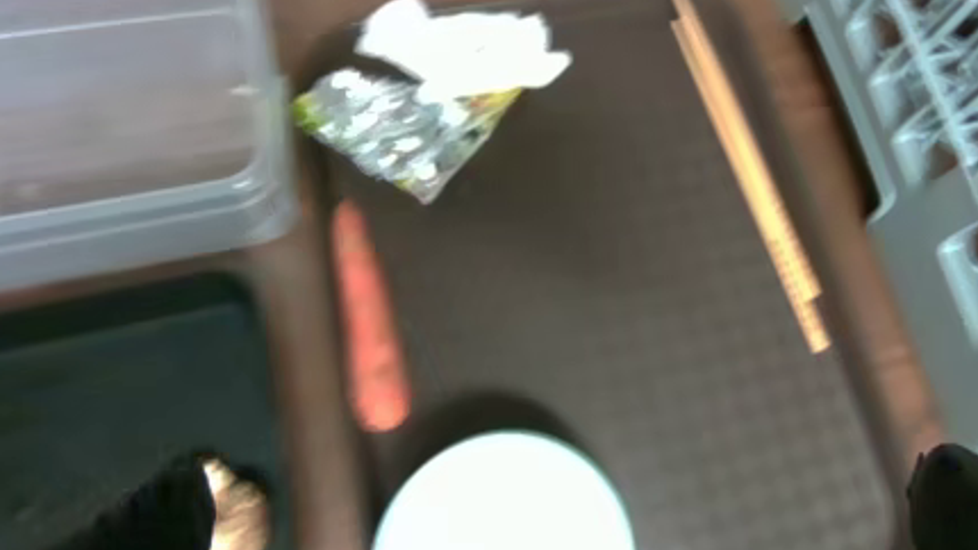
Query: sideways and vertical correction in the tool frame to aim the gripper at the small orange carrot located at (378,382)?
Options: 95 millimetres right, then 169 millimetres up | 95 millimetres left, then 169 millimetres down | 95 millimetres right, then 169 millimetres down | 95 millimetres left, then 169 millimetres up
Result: 95 millimetres left, then 169 millimetres down
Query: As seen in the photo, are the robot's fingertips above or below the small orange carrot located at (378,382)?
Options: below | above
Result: below
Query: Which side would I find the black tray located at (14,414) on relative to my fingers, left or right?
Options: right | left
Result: left
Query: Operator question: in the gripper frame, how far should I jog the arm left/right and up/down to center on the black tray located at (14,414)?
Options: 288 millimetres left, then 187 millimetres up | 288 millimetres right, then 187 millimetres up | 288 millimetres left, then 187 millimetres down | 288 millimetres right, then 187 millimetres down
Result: 288 millimetres left, then 187 millimetres down
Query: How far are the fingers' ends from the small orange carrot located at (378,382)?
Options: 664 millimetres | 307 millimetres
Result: 307 millimetres
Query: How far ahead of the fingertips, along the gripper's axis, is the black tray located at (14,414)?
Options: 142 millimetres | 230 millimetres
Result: 230 millimetres
